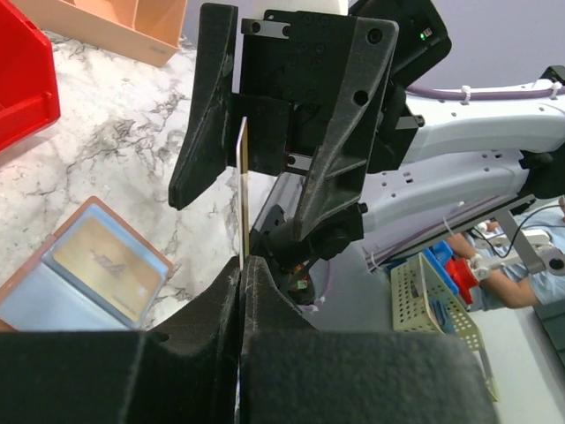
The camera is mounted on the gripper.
Query: Tell which is farther away: point (298, 56) or point (65, 33).
Result: point (65, 33)
Query: Range to point (393, 354) (millimeters)? No need to be exact. Just the number.
Result: 33
Query: Please tell me whether point (88, 283) or point (509, 175) is farther from the camera.
Result: point (509, 175)
Query: From where the camera stands, is point (344, 260) or point (366, 19) closer?
Result: point (366, 19)
Query: What is the distance between point (88, 283) and point (298, 56), measured point to point (millimeters)? No need to be exact. Just the number.
Result: 232
